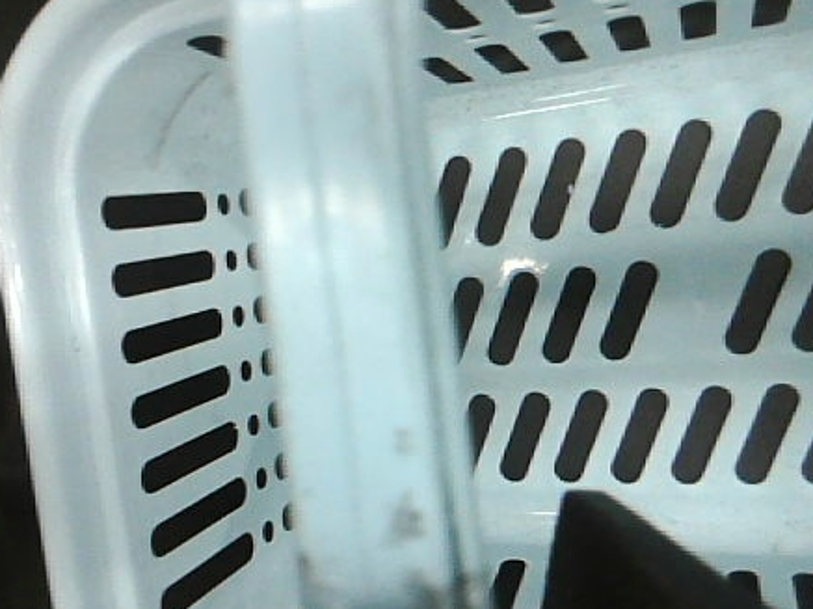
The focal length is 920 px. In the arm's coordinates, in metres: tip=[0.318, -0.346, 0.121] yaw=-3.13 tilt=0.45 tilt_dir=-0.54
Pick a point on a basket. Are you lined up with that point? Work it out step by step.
Basket: at (657, 97)
Going straight down, the gripper lands at: (507, 338)
Gap right in the picture ≈ 0.040 m
Gap up in the picture ≈ 0.076 m
Picture right, in the arm's axes = (cos(yaw), sin(yaw)) = (cos(-3.13), sin(-3.13)) = (-1.000, -0.012)
Picture up, in the arm's axes = (-sin(yaw), cos(yaw)) = (0.012, -1.000)
Move = gap right * picture right + gap up * picture up = 0.040 * (-1.000, -0.012) + 0.076 * (0.012, -1.000) = (-0.039, -0.076) m
Goal = tip + move = (0.318, -0.346) + (-0.039, -0.076) = (0.279, -0.422) m
Distance to move = sqrt((-0.039)^2 + (-0.076)^2) = 0.085 m
Lined up (within 0.02 m)? 0.085 >= 0.02, so no
